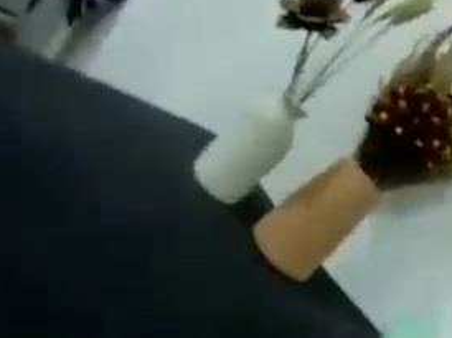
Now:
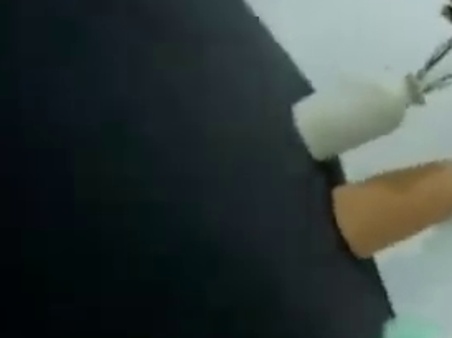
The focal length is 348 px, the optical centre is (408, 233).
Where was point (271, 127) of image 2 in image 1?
[165, 196]
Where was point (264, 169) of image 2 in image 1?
[161, 237]
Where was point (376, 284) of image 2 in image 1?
[334, 297]
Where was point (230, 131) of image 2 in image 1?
[117, 219]
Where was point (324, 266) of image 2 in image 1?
[250, 301]
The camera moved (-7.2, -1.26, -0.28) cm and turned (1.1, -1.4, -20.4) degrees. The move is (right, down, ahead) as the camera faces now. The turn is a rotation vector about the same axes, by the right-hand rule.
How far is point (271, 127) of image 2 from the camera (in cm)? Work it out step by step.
Same point in image 1: (165, 196)
Lens distortion: too large to triangulate
Estimated depth ≈ 25.8 cm
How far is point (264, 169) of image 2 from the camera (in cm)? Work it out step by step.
Same point in image 1: (161, 237)
Lens distortion: too large to triangulate
Estimated depth ≈ 22.1 cm
